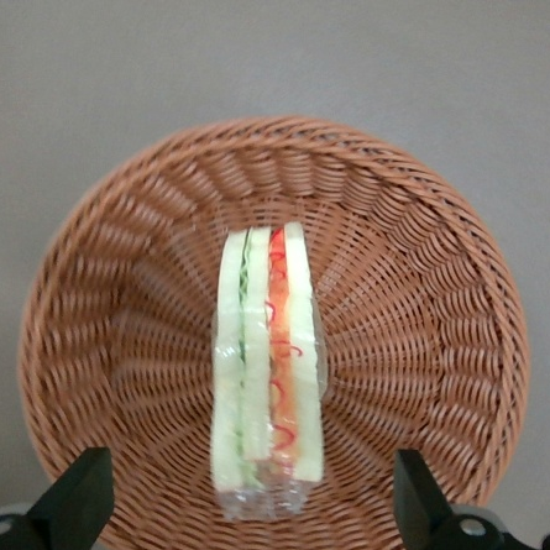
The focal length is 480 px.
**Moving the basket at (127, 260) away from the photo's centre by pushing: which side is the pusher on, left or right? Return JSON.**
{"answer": "right"}

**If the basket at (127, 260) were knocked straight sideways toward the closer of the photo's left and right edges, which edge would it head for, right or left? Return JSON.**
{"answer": "left"}

